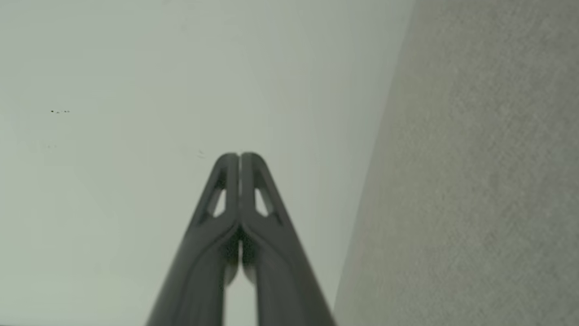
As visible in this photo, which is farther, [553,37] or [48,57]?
[48,57]

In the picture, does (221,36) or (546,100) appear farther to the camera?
(221,36)

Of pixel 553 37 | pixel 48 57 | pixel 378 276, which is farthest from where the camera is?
pixel 48 57

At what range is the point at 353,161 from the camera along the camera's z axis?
74.0 centimetres

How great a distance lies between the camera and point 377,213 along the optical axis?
422 mm

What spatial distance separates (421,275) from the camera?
31.5 centimetres

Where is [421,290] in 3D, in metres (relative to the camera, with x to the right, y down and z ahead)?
(0.098, 0.095, 0.315)

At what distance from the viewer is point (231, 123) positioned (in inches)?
26.88

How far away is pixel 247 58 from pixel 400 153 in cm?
34.2

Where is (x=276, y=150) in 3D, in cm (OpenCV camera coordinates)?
(-2.5, -2.4, 72.5)

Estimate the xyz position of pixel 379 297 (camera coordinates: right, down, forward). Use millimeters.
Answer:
(87, 131, 410)

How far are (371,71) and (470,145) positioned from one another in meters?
0.42

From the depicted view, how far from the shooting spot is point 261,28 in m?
0.59

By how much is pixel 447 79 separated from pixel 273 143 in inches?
18.25

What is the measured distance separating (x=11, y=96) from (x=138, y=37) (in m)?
0.25

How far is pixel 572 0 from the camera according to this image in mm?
175

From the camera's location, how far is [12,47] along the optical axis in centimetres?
56.1

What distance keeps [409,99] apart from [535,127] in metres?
0.15

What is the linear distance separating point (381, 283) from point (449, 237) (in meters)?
0.15

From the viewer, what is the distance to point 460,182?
0.26 metres

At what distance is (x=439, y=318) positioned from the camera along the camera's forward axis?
0.939ft

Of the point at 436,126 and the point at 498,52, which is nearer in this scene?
the point at 498,52

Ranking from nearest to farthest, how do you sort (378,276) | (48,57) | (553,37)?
(553,37), (378,276), (48,57)
